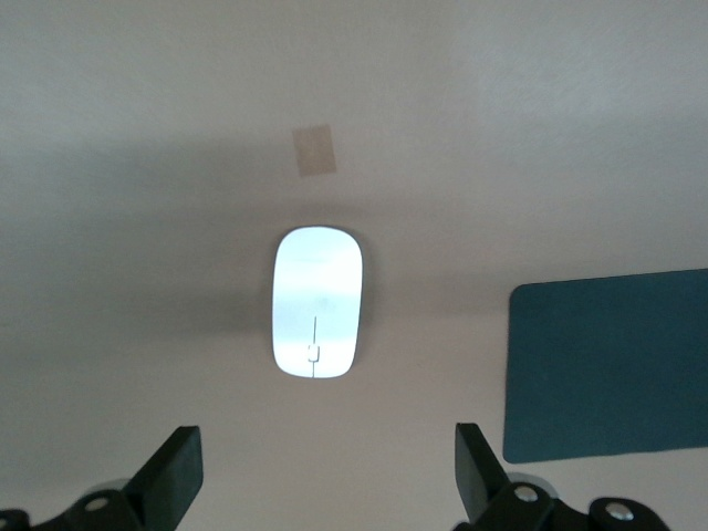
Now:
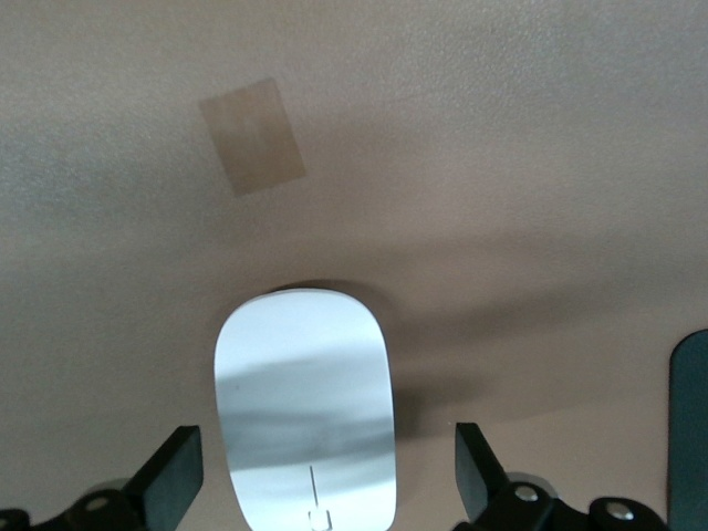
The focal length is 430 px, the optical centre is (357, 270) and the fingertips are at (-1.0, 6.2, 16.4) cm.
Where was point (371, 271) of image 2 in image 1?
[361, 223]
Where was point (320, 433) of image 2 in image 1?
[322, 300]
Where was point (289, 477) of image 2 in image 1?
[302, 325]
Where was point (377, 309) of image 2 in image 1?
[361, 244]
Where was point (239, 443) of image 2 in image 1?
[281, 302]
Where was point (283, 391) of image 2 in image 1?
[307, 278]
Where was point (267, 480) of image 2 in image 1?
[290, 323]
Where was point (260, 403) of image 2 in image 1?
[295, 282]
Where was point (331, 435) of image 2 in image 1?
[327, 305]
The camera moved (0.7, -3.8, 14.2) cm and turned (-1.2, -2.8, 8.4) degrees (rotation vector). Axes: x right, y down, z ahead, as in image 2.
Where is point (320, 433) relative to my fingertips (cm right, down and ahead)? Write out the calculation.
In image 1: (322, 300)
Lens distortion: small
With the camera's turn undone = (322, 300) rotated by (1.2, 2.8, -8.4) degrees = (347, 294)
Parallax in y = 294 − 433 = -139 px
Pixels from centre = 294 − 270 = 24 px
Depth = (focal length × move down − pixels from centre × move ahead) / parallax = (430 × (-3.8) − 24 × 14.2) / (-139) = (-1634 − 340.8) / (-139) = -1974.8 / (-139) = 14.2 cm
Right of the camera = (x − centre x) × depth / focal length = (320 − 357) × 14.2 / 430 = -1.2 cm
Down from the camera = (y − centre y) × depth / focal length = (433 − 270) × 14.2 / 430 = 5.4 cm
Offset = (right, down, depth) − fingertips = (-1.2, 5.4, 14.2) − (-1.0, 6.2, 16.4) = (-0.2, -0.8, -2.2) cm
If I closed now, would that point be between the fingertips? maybe
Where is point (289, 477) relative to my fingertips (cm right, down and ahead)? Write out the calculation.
In image 1: (302, 325)
Lens distortion: small
With the camera's turn undone = (302, 325) rotated by (1.2, 2.8, -8.4) degrees = (331, 322)
Parallax in y = 322 − 477 = -155 px
Pixels from centre = 322 − 270 = 52 px
Depth = (focal length × move down − pixels from centre × move ahead) / parallax = (430 × (-3.8) − 52 × 14.2) / (-155) = (-1634 − 738.4) / (-155) = -2372.4 / (-155) = 15.3 cm
Right of the camera = (x − centre x) × depth / focal length = (289 − 357) × 15.3 / 430 = -2.4 cm
Down from the camera = (y − centre y) × depth / focal length = (477 − 270) × 15.3 / 430 = 7.4 cm
Offset = (right, down, depth) − fingertips = (-2.4, 7.4, 15.3) − (-1.0, 6.2, 16.4) = (-1.4, 1.2, -1.1) cm
If I closed now, would that point be between the fingertips? maybe
